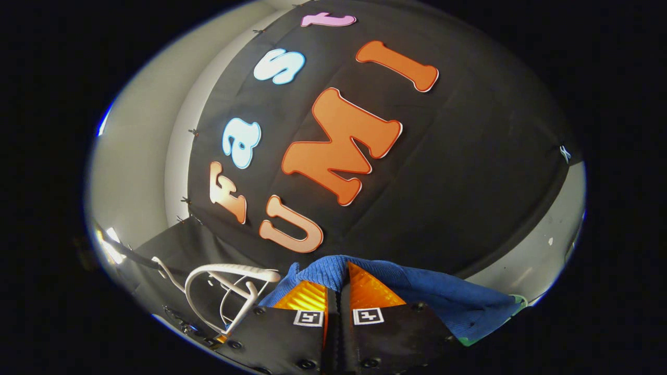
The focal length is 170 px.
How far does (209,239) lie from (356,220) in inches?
40.36

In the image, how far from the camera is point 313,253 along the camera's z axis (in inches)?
29.82

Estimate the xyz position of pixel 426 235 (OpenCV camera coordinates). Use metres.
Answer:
(0.386, 0.213, 0.609)

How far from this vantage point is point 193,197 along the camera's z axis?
82.6 centimetres

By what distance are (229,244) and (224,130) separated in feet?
2.58

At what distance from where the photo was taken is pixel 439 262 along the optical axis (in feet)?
2.13

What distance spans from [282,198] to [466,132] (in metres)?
0.77

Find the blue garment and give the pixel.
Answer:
[443, 297]

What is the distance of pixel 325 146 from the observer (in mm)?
544

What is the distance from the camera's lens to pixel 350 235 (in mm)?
657

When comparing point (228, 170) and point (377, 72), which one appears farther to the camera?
point (228, 170)

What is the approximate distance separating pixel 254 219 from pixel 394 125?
0.75 meters

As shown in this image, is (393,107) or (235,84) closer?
(393,107)

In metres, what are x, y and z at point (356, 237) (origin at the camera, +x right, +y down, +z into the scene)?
(0.086, 0.214, 0.658)

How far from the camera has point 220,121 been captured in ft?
1.99

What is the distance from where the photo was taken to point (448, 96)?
15.49 inches

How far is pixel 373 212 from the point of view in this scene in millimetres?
605

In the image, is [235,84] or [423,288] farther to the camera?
[235,84]
